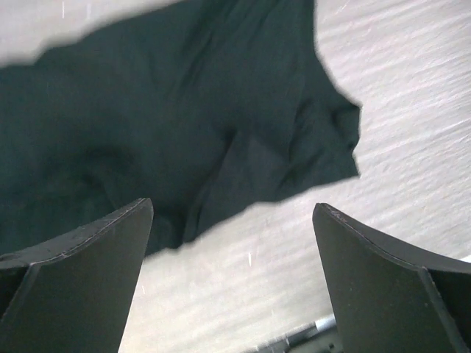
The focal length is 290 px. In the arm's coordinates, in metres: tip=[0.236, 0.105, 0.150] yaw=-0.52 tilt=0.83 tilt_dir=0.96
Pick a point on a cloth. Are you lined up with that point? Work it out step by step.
Cloth: at (202, 107)
Spot straight below the gripper: (220, 188)
Gap right in the image ≈ -0.018 m
Gap up in the image ≈ 0.075 m
Image right, in the arm's axes = (cos(yaw), sin(yaw)) = (cos(-0.52), sin(-0.52)) = (0.868, -0.497)
Image up, in the arm's axes = (-sin(yaw), cos(yaw)) = (0.497, 0.868)
Move = gap right · image right + gap up · image up = -0.018 · (0.868, -0.497) + 0.075 · (0.497, 0.868) = (0.022, 0.074) m
Target = tip + move = (0.236, 0.105) + (0.022, 0.074) = (0.258, 0.179) m
Length of the move = √(0.022² + 0.074²) = 0.077 m
Lined up (within 0.02 m)? 0.077 ≥ 0.02, so no
